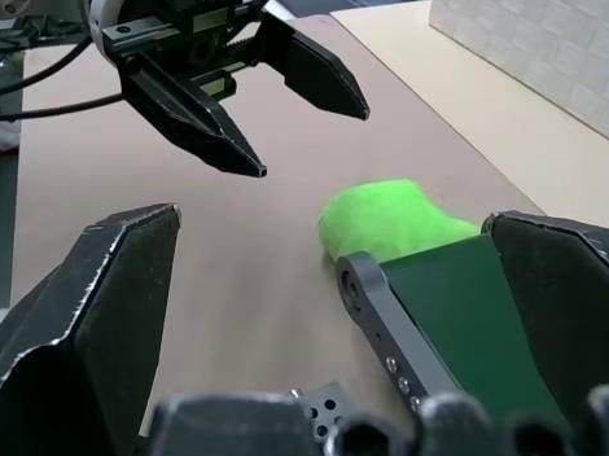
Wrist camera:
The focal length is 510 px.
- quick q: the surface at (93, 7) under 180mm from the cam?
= Nope.
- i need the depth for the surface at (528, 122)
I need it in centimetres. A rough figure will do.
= 51
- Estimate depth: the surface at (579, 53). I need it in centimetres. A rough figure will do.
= 46
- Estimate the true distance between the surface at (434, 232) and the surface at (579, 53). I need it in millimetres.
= 276
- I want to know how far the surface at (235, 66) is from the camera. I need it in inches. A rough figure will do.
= 10
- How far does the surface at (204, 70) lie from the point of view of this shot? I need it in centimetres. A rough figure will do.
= 24
